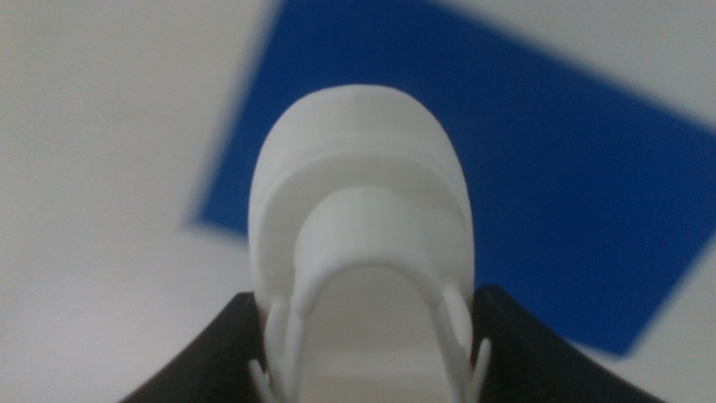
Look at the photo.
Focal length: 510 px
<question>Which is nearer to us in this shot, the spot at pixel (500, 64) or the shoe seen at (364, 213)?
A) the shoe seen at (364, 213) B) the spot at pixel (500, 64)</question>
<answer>A) the shoe seen at (364, 213)</answer>
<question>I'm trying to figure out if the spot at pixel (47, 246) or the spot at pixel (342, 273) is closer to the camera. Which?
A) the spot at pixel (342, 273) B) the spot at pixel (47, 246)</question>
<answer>A) the spot at pixel (342, 273)</answer>
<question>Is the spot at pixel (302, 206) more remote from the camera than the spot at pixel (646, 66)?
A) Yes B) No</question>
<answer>B) No</answer>
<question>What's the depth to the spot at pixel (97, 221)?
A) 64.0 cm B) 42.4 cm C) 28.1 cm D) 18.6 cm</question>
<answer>D) 18.6 cm</answer>
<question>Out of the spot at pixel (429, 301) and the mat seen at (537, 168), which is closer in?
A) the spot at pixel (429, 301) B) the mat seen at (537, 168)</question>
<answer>A) the spot at pixel (429, 301)</answer>
